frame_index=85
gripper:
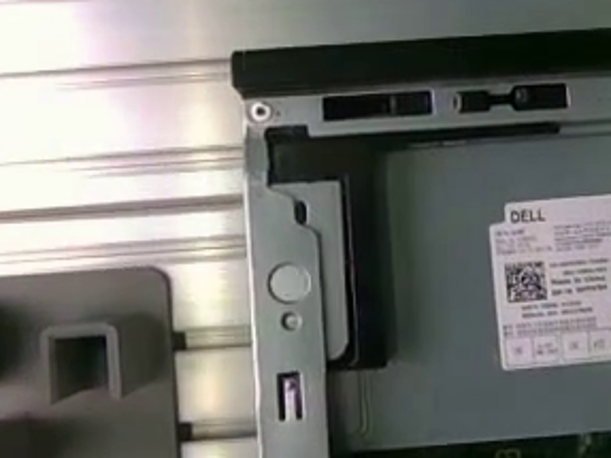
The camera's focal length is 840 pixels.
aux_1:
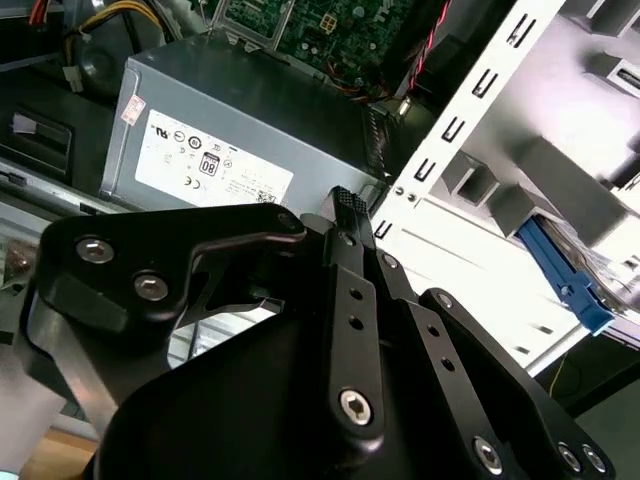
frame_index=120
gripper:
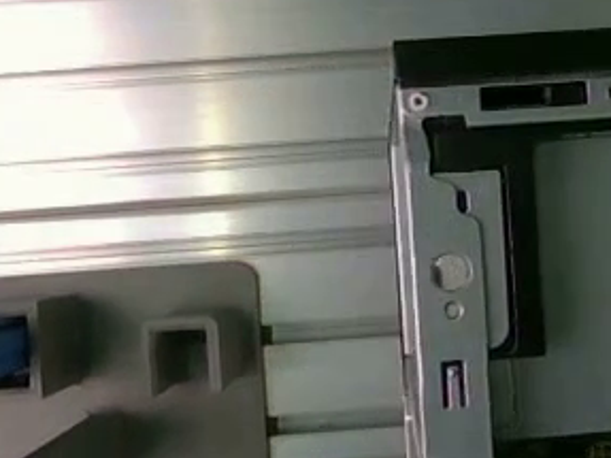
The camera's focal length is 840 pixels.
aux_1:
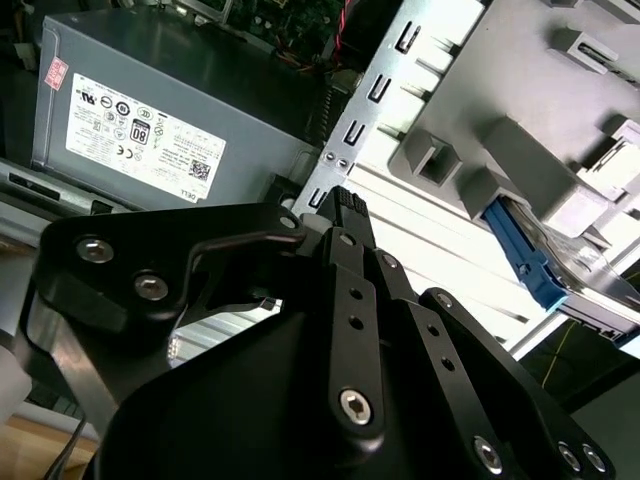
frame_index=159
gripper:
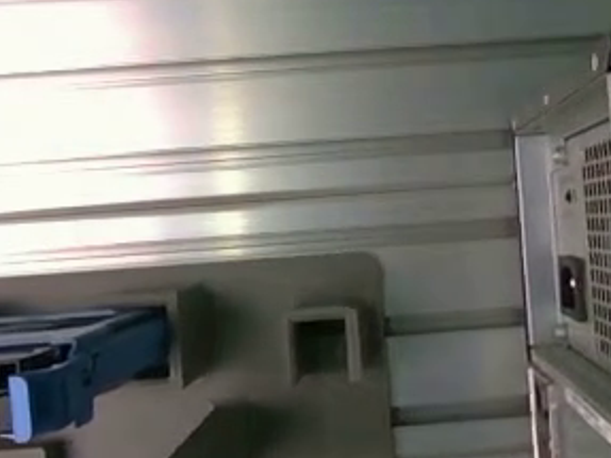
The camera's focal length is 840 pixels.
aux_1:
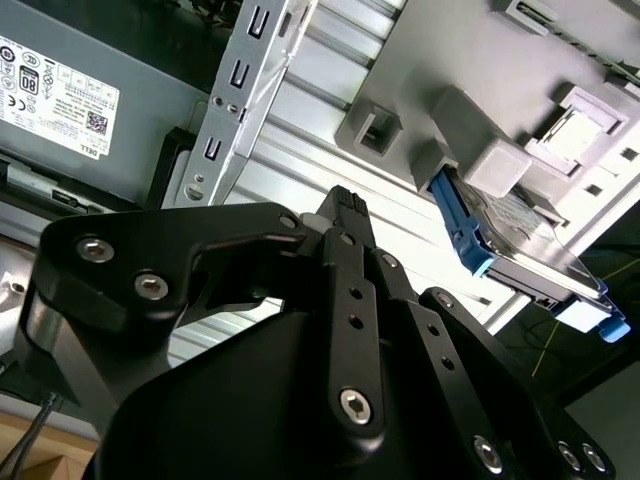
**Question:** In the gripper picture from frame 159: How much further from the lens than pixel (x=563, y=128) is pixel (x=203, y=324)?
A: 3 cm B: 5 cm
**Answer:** B

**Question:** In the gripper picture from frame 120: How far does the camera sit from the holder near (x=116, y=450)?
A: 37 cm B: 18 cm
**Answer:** A

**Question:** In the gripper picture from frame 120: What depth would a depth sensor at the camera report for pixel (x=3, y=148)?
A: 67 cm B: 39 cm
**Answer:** B

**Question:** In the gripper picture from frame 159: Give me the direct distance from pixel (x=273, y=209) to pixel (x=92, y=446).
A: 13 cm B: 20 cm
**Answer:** A

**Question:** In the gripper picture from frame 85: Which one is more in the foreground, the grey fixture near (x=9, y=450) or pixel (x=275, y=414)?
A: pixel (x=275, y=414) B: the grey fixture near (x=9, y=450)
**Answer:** A

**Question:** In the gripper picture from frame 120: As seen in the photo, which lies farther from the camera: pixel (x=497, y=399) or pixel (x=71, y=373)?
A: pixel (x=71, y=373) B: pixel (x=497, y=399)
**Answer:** A

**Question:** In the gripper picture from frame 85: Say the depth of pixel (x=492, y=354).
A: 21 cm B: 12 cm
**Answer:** A

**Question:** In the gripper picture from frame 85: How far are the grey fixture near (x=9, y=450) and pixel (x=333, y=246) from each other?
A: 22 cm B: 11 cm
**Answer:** A

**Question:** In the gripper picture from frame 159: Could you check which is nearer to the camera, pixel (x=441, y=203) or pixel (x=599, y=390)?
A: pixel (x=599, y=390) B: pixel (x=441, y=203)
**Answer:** A

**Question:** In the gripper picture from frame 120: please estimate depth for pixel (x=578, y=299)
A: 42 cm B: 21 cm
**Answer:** B

